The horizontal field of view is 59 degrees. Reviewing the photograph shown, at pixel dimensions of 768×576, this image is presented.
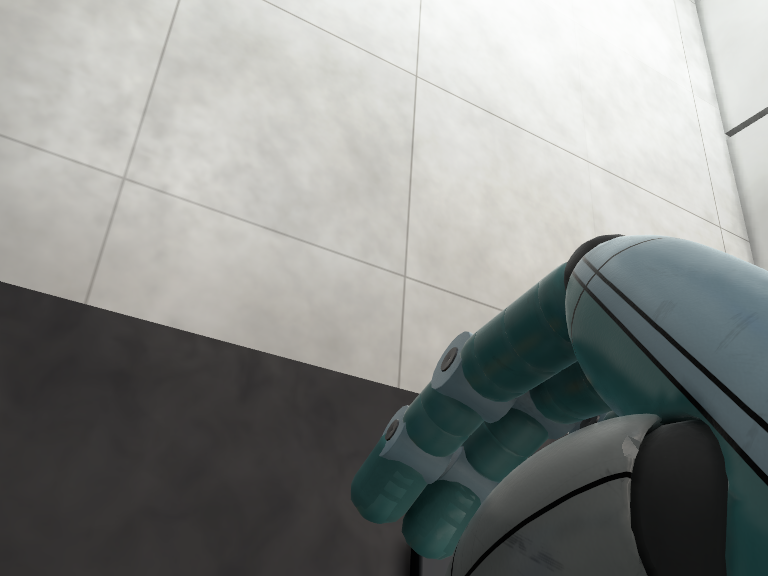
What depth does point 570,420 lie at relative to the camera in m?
0.19

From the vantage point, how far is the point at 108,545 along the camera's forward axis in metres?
0.32

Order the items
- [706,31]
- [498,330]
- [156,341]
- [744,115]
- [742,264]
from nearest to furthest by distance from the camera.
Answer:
[742,264]
[498,330]
[156,341]
[744,115]
[706,31]

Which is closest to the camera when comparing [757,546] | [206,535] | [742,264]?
[757,546]

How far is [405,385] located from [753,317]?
129.4 cm

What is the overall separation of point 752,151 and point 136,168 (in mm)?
2139

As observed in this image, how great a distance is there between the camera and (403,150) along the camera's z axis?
1.63 metres

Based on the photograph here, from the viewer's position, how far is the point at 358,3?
1.76m

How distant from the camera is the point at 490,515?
9.8 centimetres

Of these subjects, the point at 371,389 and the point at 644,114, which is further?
the point at 644,114

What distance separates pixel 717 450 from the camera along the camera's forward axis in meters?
0.08

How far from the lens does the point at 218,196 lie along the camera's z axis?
51.88 inches

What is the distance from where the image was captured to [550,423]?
0.20 meters

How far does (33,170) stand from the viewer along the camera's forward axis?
115.2 cm

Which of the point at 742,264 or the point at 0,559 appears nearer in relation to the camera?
the point at 742,264

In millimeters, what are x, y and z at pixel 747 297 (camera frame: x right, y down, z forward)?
(50, 1, 94)

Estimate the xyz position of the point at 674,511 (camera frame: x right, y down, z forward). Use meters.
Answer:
(0.033, 0.026, 0.078)

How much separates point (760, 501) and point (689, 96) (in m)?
2.79

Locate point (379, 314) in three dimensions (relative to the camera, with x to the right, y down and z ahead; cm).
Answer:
(-0.9, 5.5, 140.5)

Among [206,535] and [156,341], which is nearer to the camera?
[206,535]

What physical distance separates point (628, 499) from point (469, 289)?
1.49 meters

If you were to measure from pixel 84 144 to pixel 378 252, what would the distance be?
608mm

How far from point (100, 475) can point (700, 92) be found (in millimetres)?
2761
